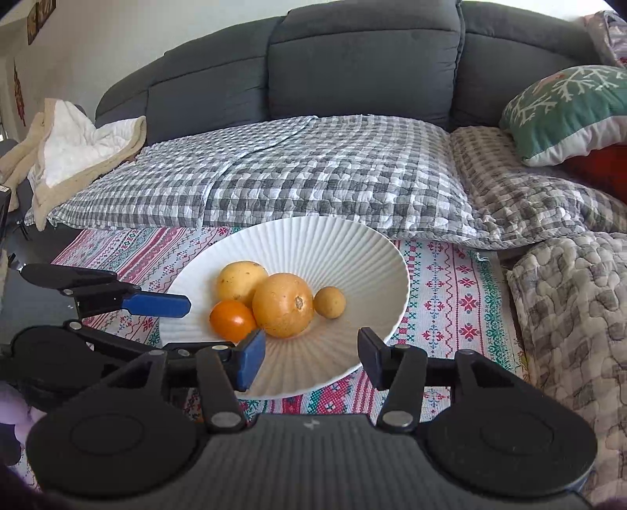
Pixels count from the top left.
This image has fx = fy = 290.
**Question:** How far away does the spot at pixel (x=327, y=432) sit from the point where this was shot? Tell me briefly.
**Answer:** 53 mm.

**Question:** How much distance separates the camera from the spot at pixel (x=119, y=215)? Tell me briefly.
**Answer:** Estimated at 477 mm.

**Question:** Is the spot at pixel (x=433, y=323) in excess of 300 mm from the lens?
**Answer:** No.

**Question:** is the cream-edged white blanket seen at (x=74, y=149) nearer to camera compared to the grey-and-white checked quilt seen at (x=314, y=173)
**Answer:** No.

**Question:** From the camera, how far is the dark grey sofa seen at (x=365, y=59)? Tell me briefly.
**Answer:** 627 mm from the camera.

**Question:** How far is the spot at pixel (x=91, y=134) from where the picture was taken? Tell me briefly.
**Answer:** It's about 1056 mm away.

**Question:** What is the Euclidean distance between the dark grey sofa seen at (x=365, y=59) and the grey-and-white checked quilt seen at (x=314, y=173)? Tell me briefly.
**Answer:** It's about 516 mm.

